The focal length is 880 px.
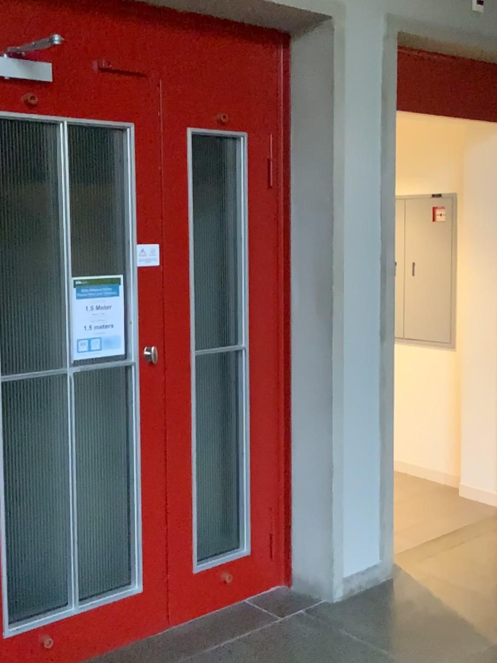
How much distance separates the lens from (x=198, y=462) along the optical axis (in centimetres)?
357

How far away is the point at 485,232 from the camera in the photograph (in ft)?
15.6

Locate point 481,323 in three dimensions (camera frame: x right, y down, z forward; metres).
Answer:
(1.30, -0.04, 4.84)

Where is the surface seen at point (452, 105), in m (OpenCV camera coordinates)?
(1.00, -1.10, 4.19)

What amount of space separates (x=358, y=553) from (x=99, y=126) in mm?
2083

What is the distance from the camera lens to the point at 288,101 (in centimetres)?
358

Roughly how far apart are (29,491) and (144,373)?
59 centimetres

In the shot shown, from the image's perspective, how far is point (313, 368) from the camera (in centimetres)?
370

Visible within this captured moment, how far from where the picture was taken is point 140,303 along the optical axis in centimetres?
329

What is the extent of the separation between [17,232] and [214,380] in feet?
3.45

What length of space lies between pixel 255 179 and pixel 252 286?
44 centimetres

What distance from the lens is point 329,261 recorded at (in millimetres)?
3631

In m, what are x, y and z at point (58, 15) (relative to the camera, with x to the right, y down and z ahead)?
(-0.65, -1.08, 2.97)

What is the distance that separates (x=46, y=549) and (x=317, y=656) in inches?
41.3

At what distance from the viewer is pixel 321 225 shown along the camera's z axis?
3.63m

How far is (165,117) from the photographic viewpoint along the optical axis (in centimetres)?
327

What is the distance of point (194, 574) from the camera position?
141 inches

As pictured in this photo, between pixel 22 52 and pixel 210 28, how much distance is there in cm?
82
